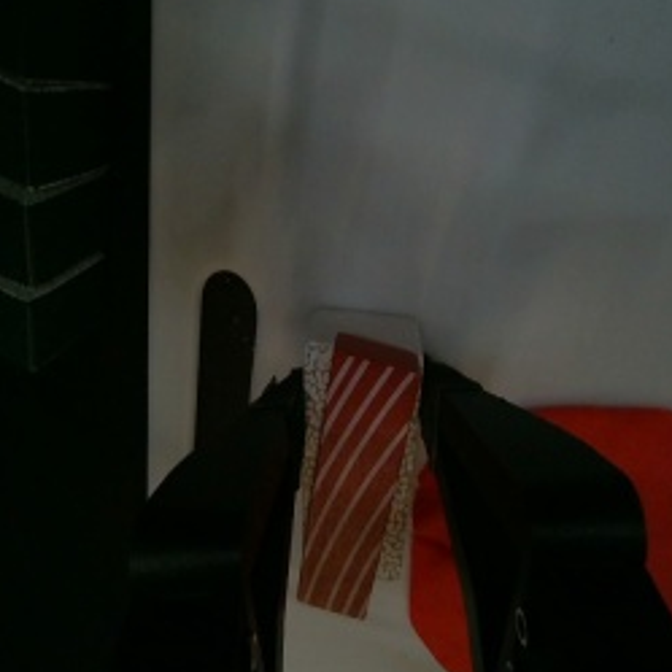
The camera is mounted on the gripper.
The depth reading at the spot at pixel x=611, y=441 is 14cm.
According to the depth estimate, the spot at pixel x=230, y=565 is 7cm from the camera.
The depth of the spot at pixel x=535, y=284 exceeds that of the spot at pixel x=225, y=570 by 6cm.
